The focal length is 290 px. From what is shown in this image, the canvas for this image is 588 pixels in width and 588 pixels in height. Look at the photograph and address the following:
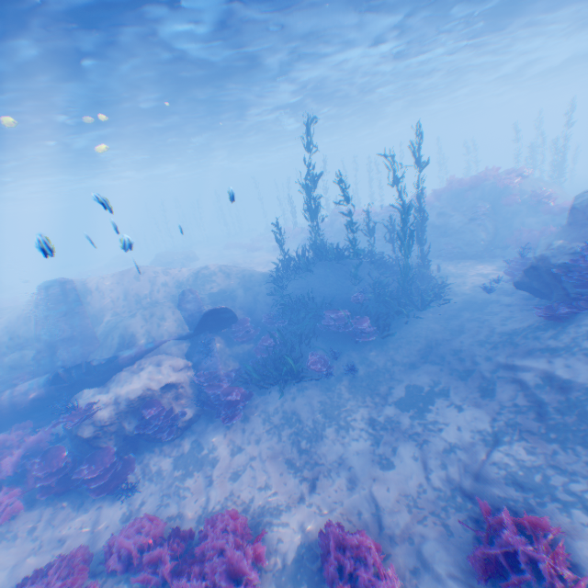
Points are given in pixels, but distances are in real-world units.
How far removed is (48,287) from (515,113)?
105 metres

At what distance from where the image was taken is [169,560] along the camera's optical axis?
20.6 feet

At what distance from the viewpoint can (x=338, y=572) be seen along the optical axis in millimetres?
5805

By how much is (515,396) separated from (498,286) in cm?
727

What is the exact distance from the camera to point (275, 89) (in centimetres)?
2089

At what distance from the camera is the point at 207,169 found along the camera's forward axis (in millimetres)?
60531

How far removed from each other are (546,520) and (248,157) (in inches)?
2341

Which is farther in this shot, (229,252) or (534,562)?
(229,252)

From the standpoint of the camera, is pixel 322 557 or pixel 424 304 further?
pixel 424 304

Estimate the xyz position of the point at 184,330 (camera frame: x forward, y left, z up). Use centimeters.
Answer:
(1323, 494, -163)

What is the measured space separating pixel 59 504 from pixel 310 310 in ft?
35.2

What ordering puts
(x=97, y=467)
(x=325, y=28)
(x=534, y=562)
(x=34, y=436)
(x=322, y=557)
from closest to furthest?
(x=534, y=562) → (x=322, y=557) → (x=97, y=467) → (x=34, y=436) → (x=325, y=28)

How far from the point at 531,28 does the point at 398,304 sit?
2197cm

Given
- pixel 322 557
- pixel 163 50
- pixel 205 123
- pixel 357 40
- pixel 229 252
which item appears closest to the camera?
pixel 322 557

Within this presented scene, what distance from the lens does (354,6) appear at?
12.6 m

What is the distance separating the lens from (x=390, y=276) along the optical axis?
15297 mm

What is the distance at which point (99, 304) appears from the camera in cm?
1712

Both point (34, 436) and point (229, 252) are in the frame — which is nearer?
point (34, 436)

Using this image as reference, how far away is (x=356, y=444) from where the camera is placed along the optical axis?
8695 mm

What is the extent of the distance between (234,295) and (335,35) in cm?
1414

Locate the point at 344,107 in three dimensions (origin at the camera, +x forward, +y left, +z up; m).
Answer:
(30.88, -5.26, 19.54)

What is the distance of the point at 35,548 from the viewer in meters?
7.69

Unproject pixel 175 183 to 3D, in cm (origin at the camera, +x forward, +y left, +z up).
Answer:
(7675, 3082, 2890)
